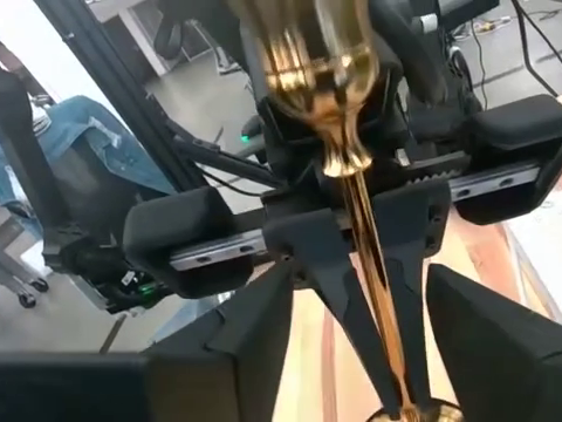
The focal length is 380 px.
> To center the gold holder at x=320, y=60 on the gripper's axis, what sideways and vertical motion is required? Don't use digits.
one centimetre left, six centimetres up
